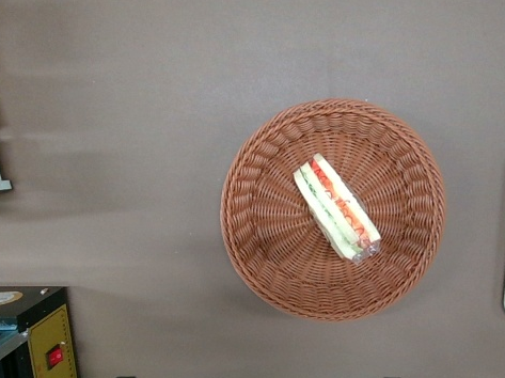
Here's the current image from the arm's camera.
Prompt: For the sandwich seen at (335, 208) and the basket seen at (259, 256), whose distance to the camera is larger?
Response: The basket lies farther out.

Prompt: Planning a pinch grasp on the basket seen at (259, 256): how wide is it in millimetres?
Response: 288 millimeters, roughly.

